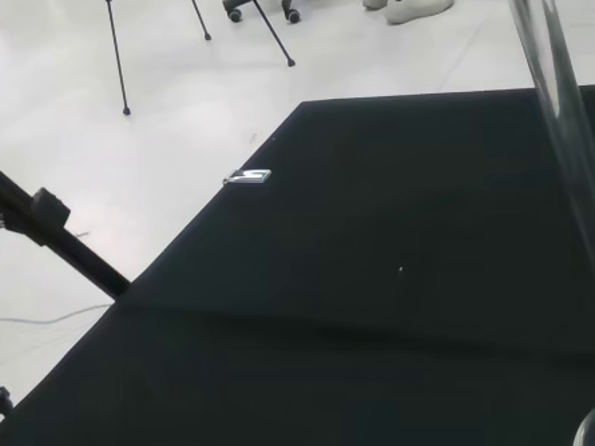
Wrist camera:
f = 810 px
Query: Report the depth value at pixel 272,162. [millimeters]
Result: Somewhere near 787 mm.
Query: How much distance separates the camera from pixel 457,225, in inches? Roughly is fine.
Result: 24 in.
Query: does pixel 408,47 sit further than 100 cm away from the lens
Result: Yes
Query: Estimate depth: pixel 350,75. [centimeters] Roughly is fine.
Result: 281 cm from the camera.
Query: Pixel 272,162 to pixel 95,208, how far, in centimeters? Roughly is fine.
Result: About 183 cm, straight-line.
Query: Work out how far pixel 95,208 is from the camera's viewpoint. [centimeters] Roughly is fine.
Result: 252 cm.
